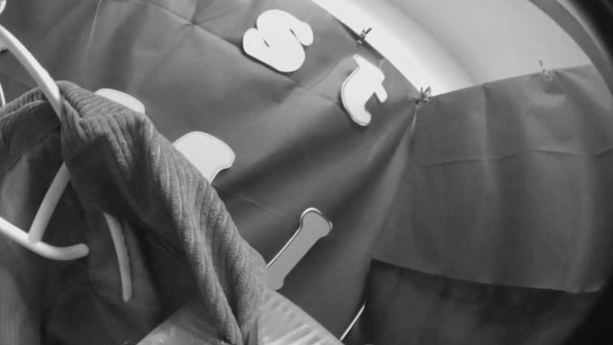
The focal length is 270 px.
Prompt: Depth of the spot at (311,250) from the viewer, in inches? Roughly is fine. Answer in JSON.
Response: {"answer_in": 27}

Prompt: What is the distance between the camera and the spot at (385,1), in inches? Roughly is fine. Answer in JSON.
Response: {"answer_in": 62}

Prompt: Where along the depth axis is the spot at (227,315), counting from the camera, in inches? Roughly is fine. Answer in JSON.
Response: {"answer_in": 3}

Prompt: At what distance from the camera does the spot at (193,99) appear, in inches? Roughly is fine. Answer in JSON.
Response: {"answer_in": 20}

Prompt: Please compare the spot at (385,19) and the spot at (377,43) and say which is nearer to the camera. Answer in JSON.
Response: {"answer": "spot at (377,43)"}

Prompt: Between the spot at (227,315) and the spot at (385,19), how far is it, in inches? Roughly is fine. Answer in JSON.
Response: {"answer_in": 80}

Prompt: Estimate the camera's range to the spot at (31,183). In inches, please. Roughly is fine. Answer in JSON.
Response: {"answer_in": 4}

